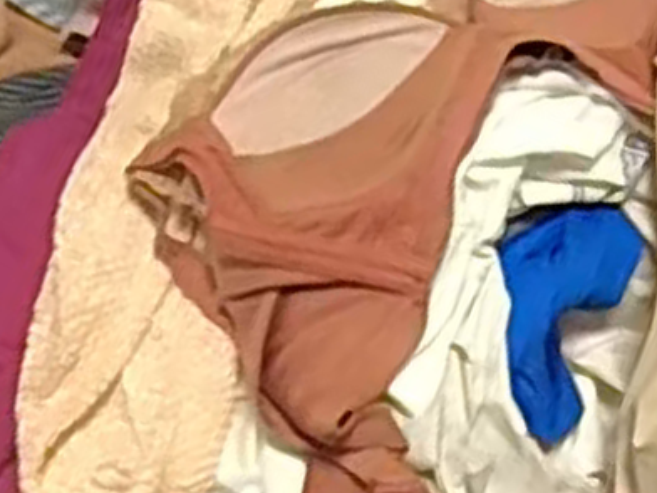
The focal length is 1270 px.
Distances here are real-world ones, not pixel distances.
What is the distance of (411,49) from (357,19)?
0.114ft

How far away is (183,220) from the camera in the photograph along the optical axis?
27.36 inches

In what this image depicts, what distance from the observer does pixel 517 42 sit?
2.123 ft

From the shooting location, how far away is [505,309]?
0.656 meters

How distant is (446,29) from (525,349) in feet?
0.575

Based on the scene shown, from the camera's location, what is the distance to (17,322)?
693 mm

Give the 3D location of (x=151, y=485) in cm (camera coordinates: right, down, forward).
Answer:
(-8.4, 11.5, 64.2)

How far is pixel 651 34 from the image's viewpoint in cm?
71.6

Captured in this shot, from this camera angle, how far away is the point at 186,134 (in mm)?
676

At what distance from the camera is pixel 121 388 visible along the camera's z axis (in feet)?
2.242

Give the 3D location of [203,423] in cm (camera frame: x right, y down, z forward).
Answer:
(-6.1, 8.8, 66.0)

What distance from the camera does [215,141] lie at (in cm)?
66.6

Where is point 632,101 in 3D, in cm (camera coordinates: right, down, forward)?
(17.2, -8.2, 69.9)

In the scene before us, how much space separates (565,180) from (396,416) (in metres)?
0.157

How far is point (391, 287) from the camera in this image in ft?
2.127

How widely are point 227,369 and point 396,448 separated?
102 mm

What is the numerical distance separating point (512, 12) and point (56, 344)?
0.300 metres

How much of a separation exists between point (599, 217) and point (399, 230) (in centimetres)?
12.9
